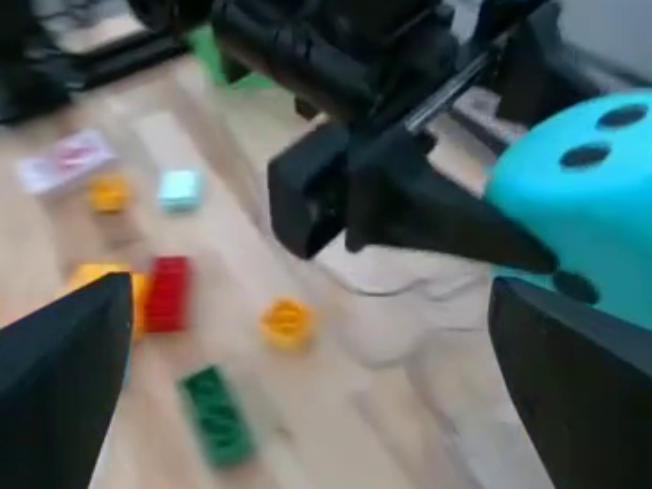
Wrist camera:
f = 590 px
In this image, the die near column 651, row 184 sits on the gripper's right.
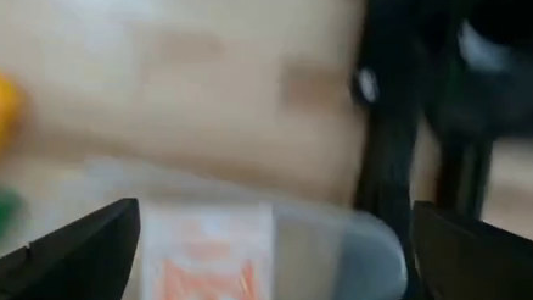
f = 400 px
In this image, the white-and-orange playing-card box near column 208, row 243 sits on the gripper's left.
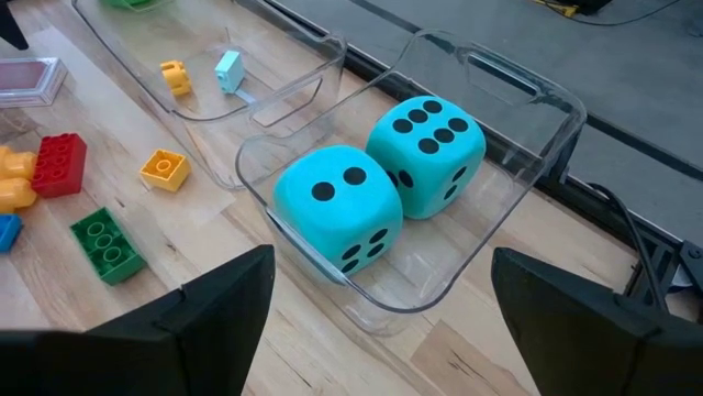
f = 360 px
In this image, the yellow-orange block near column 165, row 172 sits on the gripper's left.
